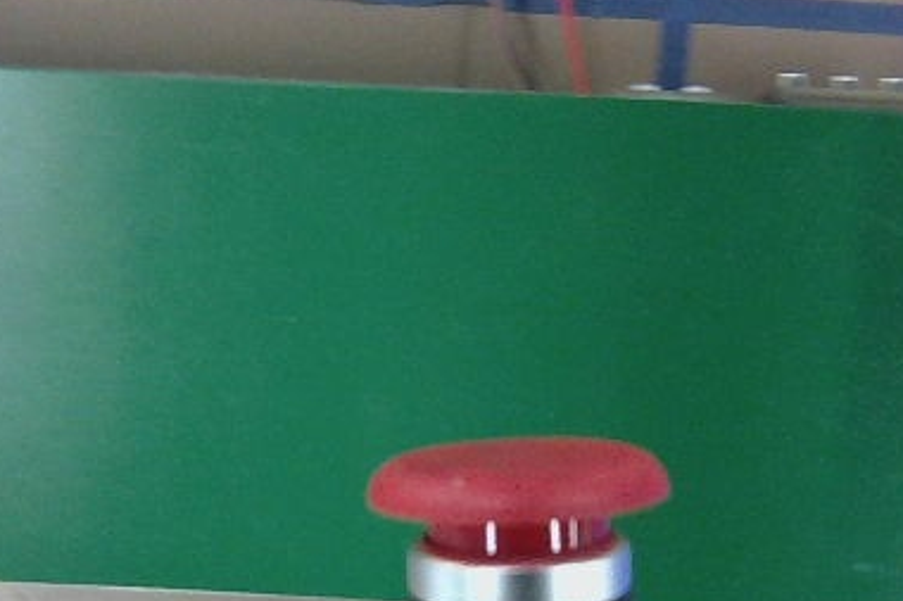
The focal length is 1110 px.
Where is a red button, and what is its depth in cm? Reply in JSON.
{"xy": [500, 500], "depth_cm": 14.1}
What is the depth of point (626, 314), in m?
0.317
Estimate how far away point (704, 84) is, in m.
0.372
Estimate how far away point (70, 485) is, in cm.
32.4
